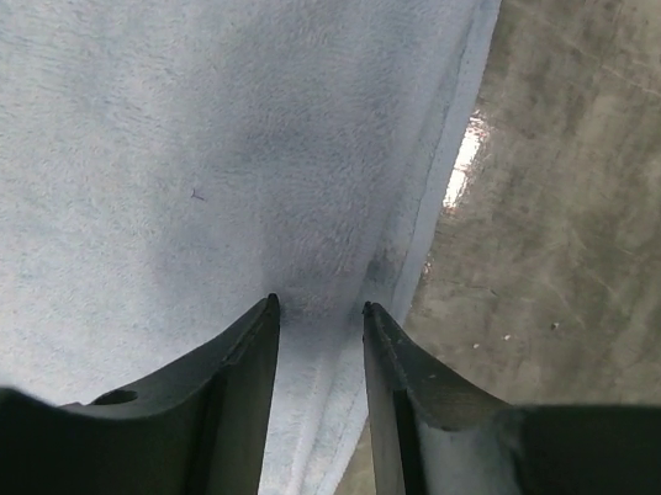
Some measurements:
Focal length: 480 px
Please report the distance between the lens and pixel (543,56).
Looks like 13 centimetres.
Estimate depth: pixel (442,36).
Depth: 12 centimetres.
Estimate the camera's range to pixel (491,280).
It's about 15 centimetres away.
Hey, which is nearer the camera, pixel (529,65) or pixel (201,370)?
The closer one is pixel (201,370).
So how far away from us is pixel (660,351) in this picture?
Approximately 16 centimetres.
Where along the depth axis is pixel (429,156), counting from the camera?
About 14 centimetres from the camera.
